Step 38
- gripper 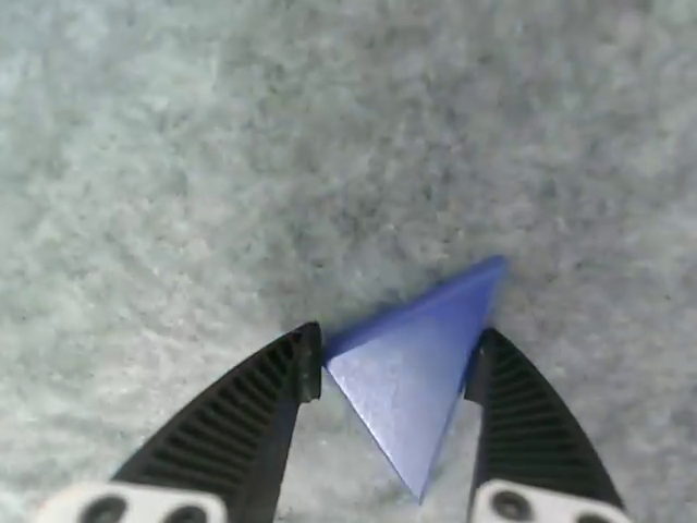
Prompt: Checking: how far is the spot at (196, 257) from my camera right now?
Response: Around 0.116 m.

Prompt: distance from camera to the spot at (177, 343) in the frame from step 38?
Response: About 0.128 m.

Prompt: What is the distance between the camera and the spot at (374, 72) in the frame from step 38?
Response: Roughly 0.098 m.

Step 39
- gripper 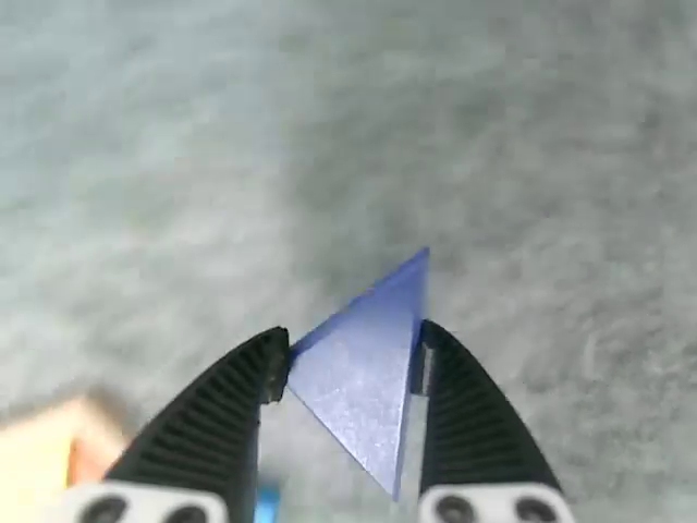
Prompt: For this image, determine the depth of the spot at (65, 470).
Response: The depth is 0.182 m.

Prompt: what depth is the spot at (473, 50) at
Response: Estimated at 0.115 m.

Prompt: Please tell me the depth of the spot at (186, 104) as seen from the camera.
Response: 0.125 m.

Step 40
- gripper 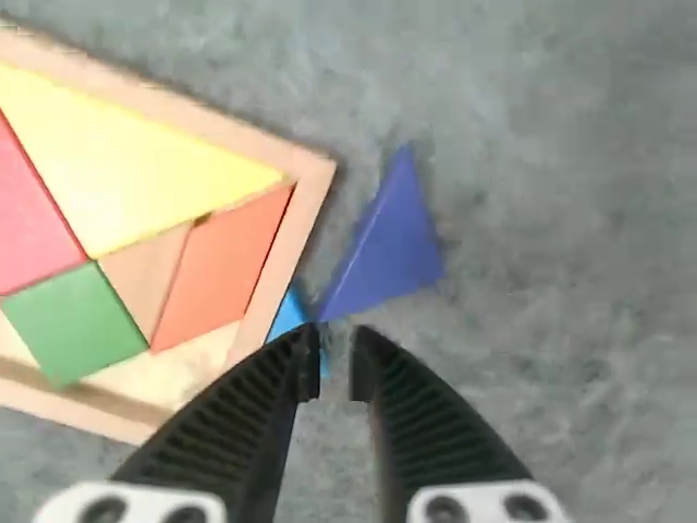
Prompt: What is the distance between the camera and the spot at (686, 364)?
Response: Maybe 0.201 m.

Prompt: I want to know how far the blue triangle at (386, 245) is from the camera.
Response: Roughly 0.175 m from the viewpoint.

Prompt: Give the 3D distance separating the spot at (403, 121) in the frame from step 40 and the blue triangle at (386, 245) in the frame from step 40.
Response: ~0.043 m

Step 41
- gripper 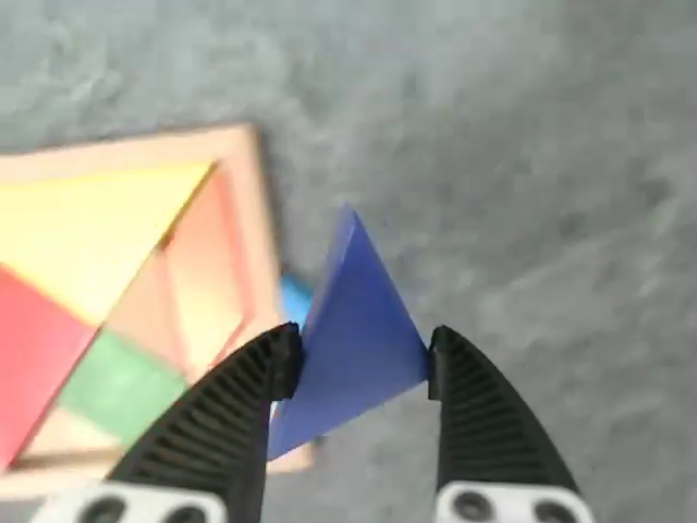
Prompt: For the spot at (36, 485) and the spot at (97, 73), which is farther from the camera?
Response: The spot at (36, 485), by depth.

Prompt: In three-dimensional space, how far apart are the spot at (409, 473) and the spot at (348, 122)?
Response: roughly 0.133 m

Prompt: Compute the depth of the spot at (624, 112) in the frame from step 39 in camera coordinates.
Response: The depth is 0.119 m.

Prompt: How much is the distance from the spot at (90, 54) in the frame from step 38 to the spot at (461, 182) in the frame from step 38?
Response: Estimated: 0.082 m.

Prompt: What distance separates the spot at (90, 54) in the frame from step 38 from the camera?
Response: Close to 0.104 m.

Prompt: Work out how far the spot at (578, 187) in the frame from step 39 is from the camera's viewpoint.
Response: Estimated at 0.128 m.

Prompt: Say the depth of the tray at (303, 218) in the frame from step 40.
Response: The camera is 0.168 m from the tray at (303, 218) in the frame from step 40.

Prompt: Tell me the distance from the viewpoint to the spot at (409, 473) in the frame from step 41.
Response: Maybe 0.191 m.

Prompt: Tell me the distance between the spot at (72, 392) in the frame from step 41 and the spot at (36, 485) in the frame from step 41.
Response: 0.041 m or so.

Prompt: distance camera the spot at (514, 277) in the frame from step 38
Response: Approximately 0.113 m.

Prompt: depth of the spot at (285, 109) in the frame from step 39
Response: Around 0.124 m.

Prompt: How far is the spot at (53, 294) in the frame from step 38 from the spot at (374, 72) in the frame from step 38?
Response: Best guess: 0.094 m.

